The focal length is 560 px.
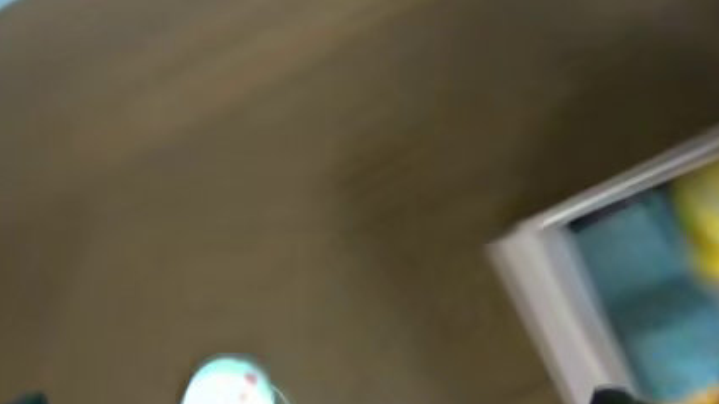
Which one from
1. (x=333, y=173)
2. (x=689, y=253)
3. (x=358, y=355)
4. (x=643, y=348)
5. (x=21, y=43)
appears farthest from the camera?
(x=21, y=43)

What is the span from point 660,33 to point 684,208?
0.406 feet

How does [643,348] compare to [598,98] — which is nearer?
[643,348]

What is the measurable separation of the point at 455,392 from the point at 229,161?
0.193 meters

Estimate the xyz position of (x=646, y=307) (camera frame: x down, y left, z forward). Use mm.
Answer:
(44, -120, 236)

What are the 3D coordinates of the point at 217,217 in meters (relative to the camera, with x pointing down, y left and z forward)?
(0.010, 0.089, 0.339)

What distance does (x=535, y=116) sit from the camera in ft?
1.080

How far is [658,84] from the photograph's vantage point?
0.325 meters

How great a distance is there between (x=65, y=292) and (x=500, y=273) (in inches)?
10.57

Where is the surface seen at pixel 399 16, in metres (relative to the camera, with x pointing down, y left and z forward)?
(-0.115, -0.024, 0.351)

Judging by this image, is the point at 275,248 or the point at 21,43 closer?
the point at 275,248

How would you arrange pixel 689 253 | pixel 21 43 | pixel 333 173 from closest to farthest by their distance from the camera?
pixel 689 253 → pixel 333 173 → pixel 21 43

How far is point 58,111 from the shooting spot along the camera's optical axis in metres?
0.363

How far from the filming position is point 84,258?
0.343 m

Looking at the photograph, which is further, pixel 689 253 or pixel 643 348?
pixel 689 253

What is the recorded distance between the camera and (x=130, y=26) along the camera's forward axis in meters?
0.369

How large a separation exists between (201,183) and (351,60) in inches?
4.77

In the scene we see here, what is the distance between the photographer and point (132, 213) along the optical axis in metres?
0.345

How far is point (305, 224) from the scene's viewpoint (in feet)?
1.092

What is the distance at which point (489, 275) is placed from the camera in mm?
316

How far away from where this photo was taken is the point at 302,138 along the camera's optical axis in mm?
343

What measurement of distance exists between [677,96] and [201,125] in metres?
0.281

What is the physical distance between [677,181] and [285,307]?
213 mm
